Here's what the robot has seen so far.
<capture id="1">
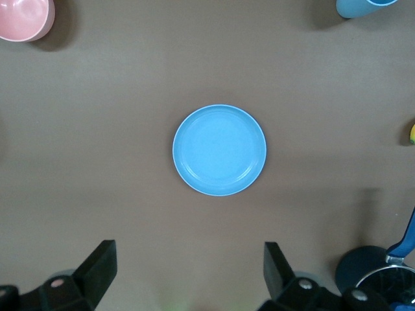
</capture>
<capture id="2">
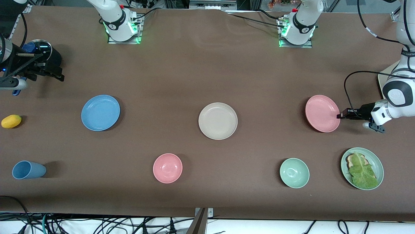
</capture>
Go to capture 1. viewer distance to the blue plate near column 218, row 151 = 54.9 cm
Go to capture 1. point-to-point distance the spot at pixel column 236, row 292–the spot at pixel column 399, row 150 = 51.2 cm
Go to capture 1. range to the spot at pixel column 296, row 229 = 59.3 cm
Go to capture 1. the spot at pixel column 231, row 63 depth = 51.5 cm
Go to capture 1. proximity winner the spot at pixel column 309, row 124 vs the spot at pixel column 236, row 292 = The spot at pixel column 309, row 124
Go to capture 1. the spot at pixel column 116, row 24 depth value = 50.2 cm
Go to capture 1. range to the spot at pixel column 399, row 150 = 55.0 cm
